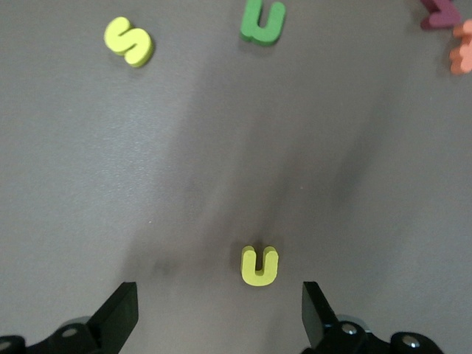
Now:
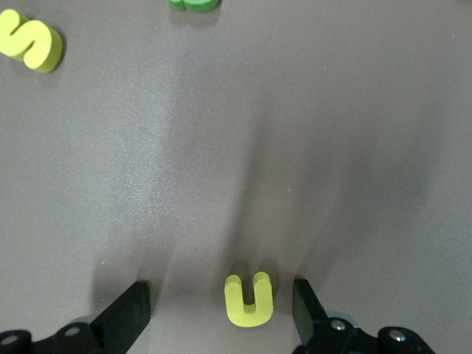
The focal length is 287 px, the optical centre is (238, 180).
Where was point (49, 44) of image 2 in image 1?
[146, 49]
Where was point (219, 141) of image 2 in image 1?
[257, 143]
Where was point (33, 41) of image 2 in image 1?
[135, 44]
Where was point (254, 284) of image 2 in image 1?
[266, 254]
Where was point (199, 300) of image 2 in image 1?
[221, 261]
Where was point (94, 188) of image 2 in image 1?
[155, 163]
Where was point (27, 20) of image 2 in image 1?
[134, 27]
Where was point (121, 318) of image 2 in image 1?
on the gripper
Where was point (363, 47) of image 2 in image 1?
[370, 94]
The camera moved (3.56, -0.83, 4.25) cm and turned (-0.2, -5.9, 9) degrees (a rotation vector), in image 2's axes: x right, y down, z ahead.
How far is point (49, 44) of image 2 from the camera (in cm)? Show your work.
Same point in image 1: (146, 49)
Lens distortion: small
Without the rotation = (146, 49) rotated by (0.2, 5.9, -9) degrees = (159, 65)
Disparity in x = 159 − 49 = 110 px
Pixels from centre = 159 − 238 = -79 px
Depth = (focal length × move right − pixels from centre × move ahead) ÷ disparity = (287 × 3.56 − (-79) × 4.25) ÷ 110 = (1021.72 − (-335.75)) ÷ 110 = 1357.47 ÷ 110 = 12.3 cm
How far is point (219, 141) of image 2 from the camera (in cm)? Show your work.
Same point in image 1: (257, 143)
Lens distortion: small
Without the rotation = (257, 143) rotated by (0.2, 5.9, -9) degrees = (281, 137)
Disparity in x = 281 − 219 = 62 px
Pixels from centre = 281 − 238 = 43 px
Depth = (focal length × move right − pixels from centre × move ahead) ÷ disparity = (287 × 3.56 − 43 × 4.25) ÷ 62 = (1021.72 − 182.75) ÷ 62 = 838.97 ÷ 62 = 13.5 cm
